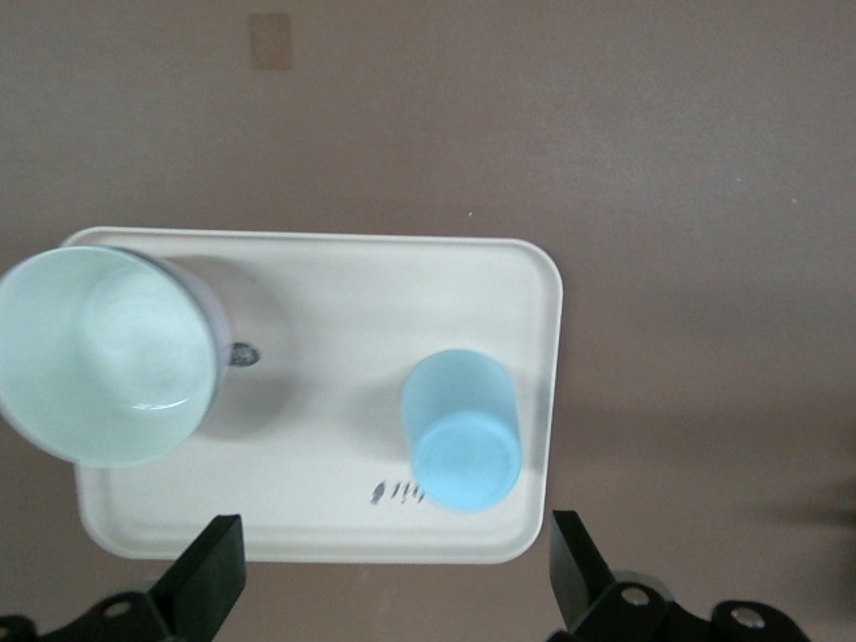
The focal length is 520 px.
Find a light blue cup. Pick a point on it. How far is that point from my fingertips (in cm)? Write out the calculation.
Where the fingertips would meet: pixel (399, 522), depth ≈ 16.4 cm
Light blue cup: pixel (459, 407), depth ≈ 26.5 cm
Ahead = object depth − fingertip depth = 26.5 − 16.4 = 10.1 cm
Right of the fingertips ≈ 2.4 cm
Down from the fingertips ≈ -2.1 cm
Distance = √(ahead² + right² + down²) = √(10.1² + 2.4² + (-2.1)²) = 10.6 cm
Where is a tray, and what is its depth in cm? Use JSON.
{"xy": [298, 448], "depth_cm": 34.3}
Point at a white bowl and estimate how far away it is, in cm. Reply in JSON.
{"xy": [114, 344], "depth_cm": 30.7}
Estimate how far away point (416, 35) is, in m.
0.289
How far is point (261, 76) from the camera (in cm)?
29.2
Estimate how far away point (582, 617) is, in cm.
10.7
